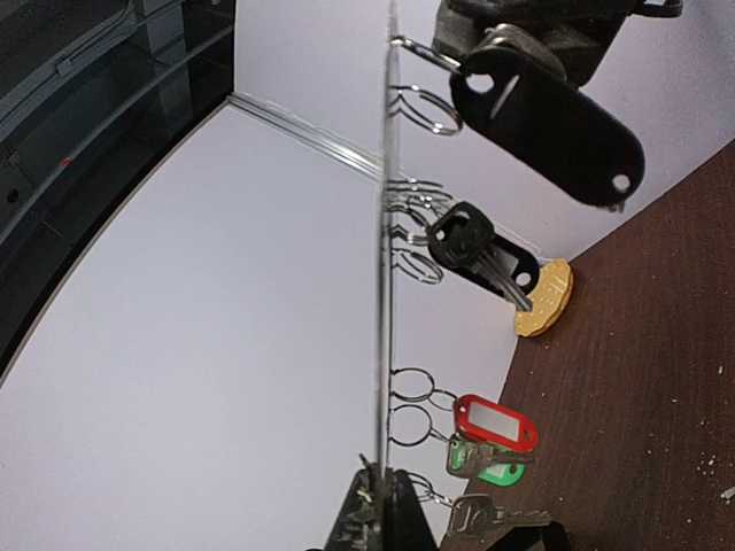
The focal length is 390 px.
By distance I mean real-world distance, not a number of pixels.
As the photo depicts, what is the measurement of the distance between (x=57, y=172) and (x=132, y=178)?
1111 millimetres

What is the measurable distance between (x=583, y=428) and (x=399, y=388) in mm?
371

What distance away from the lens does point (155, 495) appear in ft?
1.81

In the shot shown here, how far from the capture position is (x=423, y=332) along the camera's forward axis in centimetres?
81.0

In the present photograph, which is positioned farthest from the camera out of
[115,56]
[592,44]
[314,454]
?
[115,56]

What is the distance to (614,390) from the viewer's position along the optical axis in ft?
1.51

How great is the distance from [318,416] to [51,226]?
116.21 inches

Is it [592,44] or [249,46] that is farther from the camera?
[249,46]

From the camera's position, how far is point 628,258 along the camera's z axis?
579mm

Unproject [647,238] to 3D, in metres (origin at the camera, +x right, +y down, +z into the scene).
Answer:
(0.459, -0.083, 0.549)

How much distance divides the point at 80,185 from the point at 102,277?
2.64 m

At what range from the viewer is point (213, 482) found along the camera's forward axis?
59.3cm

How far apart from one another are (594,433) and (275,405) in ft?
1.78

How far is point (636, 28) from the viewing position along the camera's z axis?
0.39m

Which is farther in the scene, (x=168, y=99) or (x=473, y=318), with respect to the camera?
(x=168, y=99)

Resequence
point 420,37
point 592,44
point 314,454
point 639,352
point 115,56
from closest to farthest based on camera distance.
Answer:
point 592,44 → point 639,352 → point 420,37 → point 314,454 → point 115,56

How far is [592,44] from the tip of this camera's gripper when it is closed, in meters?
0.15

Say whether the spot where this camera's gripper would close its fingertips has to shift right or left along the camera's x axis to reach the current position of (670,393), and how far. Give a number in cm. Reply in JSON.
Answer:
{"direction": "right", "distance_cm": 34.8}

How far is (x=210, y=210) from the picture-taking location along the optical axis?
788 mm

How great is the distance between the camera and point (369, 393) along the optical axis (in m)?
0.73

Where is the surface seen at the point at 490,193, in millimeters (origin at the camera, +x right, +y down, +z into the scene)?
(255, -211, 834)

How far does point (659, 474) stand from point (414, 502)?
1.358ft

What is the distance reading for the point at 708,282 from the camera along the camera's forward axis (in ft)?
1.22

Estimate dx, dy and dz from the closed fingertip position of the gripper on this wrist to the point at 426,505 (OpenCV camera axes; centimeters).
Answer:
(9.2, 37.2, 57.0)

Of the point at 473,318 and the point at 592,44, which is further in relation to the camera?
the point at 473,318

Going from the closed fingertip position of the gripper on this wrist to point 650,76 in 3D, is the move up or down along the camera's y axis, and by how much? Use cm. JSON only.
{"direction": "up", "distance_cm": 37.4}

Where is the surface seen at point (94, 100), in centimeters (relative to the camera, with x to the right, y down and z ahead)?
(-206.5, -135.5, 206.6)
